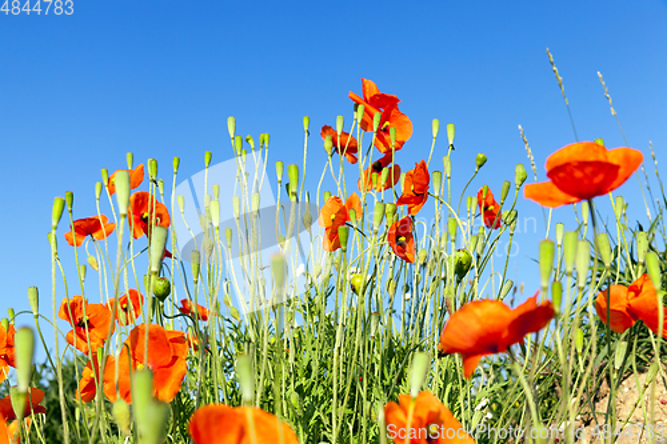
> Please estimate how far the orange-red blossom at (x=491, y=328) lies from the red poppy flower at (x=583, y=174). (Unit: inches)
4.2 inches
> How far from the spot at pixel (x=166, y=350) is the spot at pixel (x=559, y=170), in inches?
9.8 inches
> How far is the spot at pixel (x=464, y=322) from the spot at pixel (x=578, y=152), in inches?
4.4 inches
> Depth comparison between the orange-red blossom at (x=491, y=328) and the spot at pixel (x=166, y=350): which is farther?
The spot at pixel (x=166, y=350)
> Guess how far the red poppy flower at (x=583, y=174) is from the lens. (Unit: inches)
16.7 inches
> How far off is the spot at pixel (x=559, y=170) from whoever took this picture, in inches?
16.9 inches
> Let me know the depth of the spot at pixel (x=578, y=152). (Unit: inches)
16.6 inches
